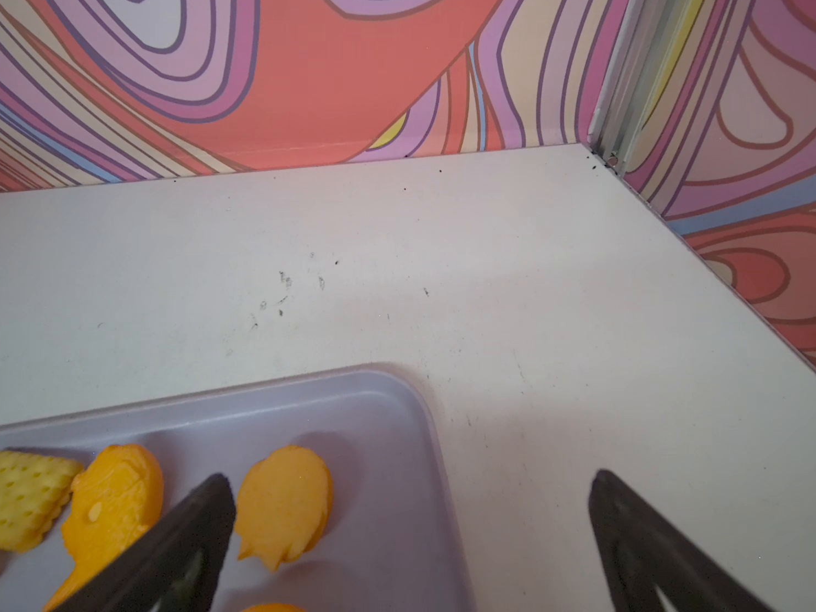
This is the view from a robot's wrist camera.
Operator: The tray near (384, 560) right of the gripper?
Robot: No.
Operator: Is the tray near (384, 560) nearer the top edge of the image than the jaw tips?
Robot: No.
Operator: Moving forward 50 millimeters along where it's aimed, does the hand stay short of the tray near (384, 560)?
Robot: No.
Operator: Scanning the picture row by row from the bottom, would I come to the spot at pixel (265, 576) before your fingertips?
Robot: Yes.
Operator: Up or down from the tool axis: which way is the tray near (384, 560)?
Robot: Down.
